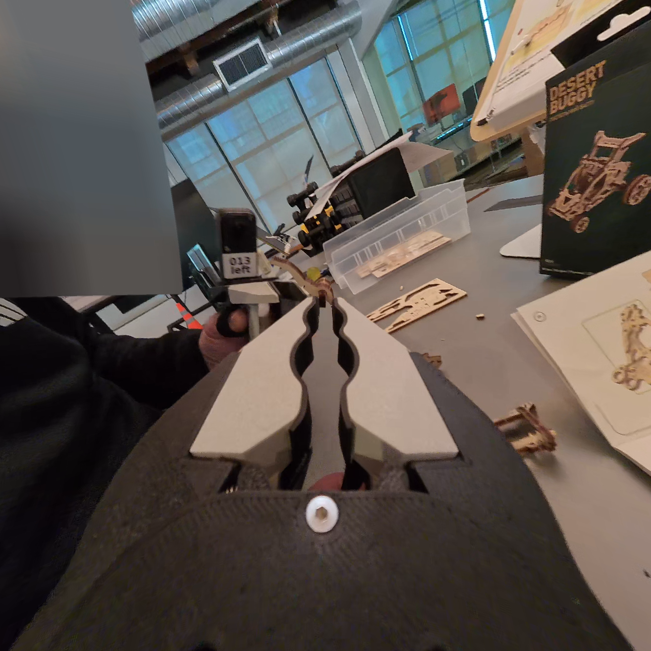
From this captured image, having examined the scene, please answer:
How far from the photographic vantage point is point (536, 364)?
22.0cm

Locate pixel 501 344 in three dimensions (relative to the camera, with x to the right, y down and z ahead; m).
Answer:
(0.165, 0.018, 0.256)

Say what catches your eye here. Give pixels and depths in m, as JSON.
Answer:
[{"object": "laser-cut wooden sheet", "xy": [419, 310], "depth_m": 0.380}, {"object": "dark kit box", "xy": [598, 169], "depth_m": 0.227}, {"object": "vent grille", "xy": [243, 65], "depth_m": 3.542}]

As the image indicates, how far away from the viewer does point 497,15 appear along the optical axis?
162.79 inches

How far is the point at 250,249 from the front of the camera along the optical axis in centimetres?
32.2

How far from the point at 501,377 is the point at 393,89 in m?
6.008

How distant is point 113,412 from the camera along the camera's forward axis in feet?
0.872

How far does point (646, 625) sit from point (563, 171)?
0.313 metres

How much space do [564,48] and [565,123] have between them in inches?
2.28

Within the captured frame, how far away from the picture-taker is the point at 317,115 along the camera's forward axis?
466.8 cm

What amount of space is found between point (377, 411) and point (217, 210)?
0.294 m

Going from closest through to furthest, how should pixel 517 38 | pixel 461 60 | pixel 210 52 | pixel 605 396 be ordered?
pixel 605 396 → pixel 517 38 → pixel 210 52 → pixel 461 60

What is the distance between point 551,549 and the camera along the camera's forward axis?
0.160 feet

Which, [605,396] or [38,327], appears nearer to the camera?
[605,396]

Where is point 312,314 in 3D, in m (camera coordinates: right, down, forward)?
(-0.006, -0.005, 0.120)

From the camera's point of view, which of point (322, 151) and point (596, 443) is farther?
point (322, 151)

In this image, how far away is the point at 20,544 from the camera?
0.156 m

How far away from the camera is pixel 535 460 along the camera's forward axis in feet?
0.537
